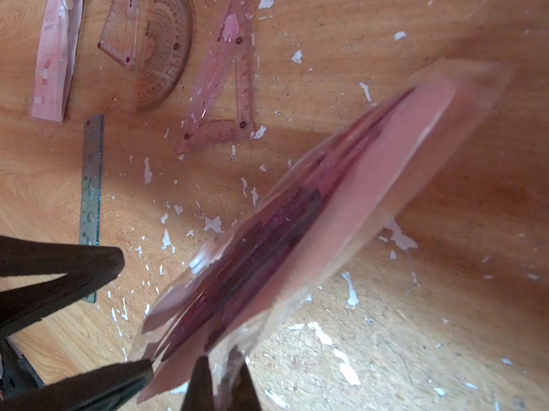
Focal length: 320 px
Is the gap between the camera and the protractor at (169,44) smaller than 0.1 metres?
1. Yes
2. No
2
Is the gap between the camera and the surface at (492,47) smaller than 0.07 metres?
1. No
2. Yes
1
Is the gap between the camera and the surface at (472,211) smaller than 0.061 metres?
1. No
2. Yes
1
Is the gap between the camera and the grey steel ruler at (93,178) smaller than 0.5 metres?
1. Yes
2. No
1
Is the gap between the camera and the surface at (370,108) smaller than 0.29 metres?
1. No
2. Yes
2
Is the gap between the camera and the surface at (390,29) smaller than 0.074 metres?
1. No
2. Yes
1
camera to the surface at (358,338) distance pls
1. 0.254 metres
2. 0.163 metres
2
